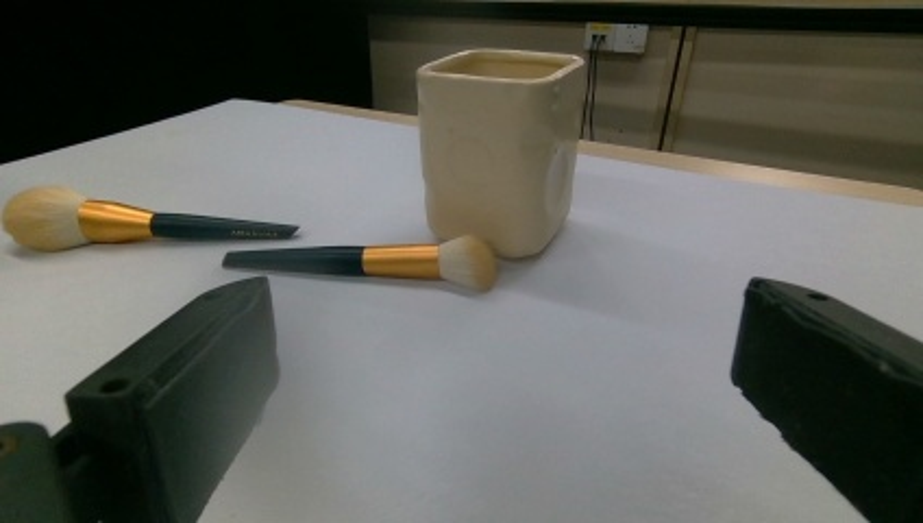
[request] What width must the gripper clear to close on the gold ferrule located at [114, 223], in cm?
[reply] 2.5 centimetres
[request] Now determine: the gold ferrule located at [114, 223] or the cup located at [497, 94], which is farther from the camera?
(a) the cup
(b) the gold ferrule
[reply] (b)
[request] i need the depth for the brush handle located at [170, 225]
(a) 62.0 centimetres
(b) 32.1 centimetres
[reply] (b)
